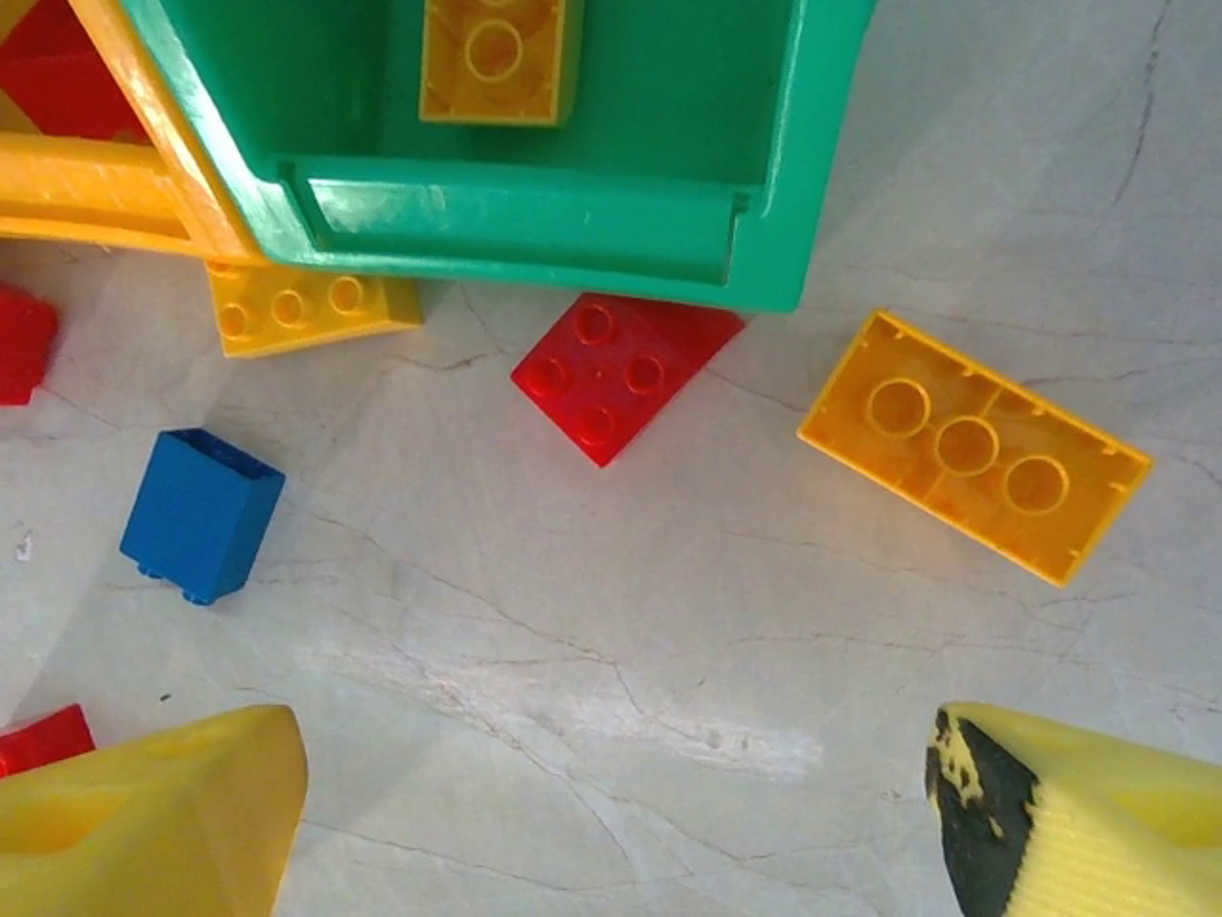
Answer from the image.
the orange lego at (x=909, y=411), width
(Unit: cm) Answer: 3.1 cm
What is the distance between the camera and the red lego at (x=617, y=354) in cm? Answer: 17.0 cm
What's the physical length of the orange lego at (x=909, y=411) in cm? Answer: 6.3 cm
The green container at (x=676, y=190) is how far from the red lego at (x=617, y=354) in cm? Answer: 4.1 cm
